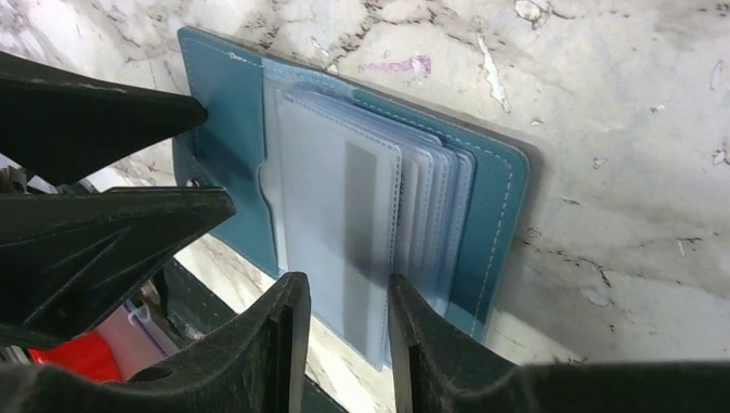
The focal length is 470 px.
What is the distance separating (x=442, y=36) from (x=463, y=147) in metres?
0.03

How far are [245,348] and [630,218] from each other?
0.292 ft

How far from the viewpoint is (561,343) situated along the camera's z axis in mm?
135

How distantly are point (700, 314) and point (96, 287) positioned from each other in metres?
0.19

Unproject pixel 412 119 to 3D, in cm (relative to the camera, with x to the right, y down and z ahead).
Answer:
(1.3, -2.4, 13.2)

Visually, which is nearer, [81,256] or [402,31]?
[402,31]

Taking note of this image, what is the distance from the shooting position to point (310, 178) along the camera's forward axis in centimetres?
15.9

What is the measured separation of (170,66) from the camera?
222mm

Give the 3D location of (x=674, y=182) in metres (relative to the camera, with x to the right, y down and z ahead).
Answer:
(0.065, -0.005, 0.098)

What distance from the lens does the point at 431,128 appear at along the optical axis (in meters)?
0.13

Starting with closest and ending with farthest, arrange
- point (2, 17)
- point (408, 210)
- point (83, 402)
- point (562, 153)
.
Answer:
point (83, 402) < point (562, 153) < point (408, 210) < point (2, 17)

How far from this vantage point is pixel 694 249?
0.10 m

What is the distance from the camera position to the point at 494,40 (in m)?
0.11

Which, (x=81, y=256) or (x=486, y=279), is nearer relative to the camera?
(x=486, y=279)

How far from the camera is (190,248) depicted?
304 mm

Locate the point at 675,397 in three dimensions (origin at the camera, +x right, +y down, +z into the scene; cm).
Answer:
(2.1, 1.3, 3.1)

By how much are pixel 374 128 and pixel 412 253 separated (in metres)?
0.04

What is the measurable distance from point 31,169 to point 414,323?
7.13 inches

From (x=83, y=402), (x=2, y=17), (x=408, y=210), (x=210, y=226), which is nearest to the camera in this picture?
(x=83, y=402)

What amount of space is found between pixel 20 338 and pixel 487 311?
6.12 inches

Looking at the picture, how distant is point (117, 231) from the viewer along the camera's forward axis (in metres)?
0.16

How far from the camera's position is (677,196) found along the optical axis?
9.9 cm

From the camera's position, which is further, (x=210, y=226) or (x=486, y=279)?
(x=210, y=226)
